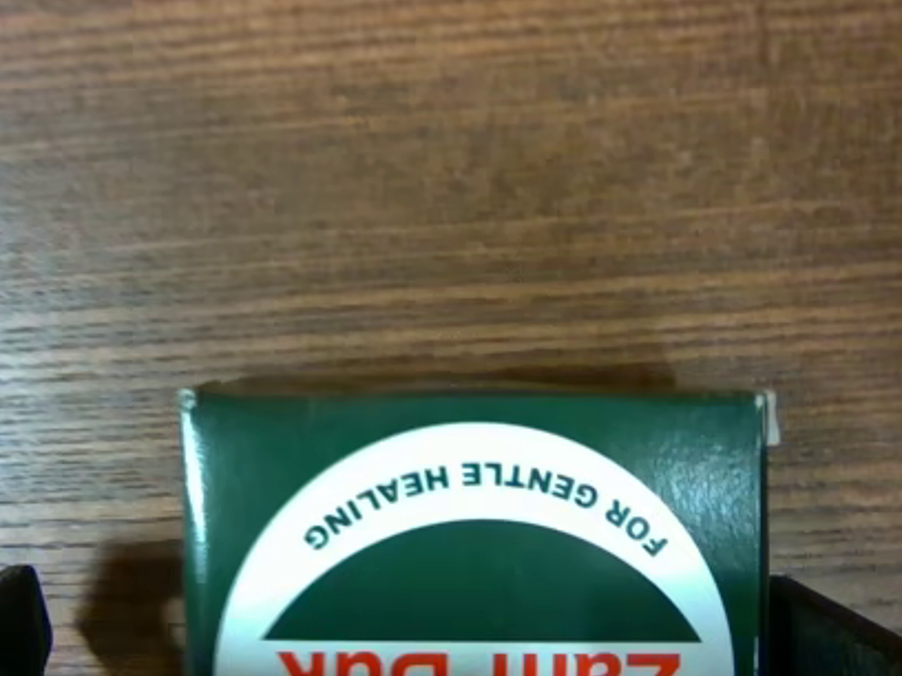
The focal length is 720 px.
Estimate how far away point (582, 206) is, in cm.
10.7
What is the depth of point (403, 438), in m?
0.08
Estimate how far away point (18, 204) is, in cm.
10.9
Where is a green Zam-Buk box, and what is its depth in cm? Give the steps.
Pixel: (476, 555)
Edge pixels: (186, 563), (763, 563)
Span in pixels = 763 - 186 = 577 px
Real span ~ 6.5 cm
Distance = focal length * real span / span in pixels = 720 * 6.5 / 577 = 8.1 cm
